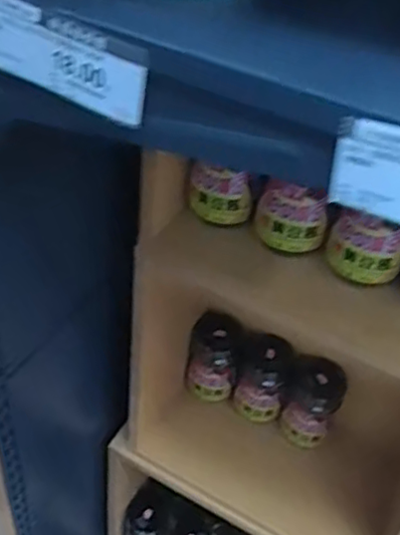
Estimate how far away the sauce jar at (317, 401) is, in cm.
84.6
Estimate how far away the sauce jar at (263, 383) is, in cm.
87.7
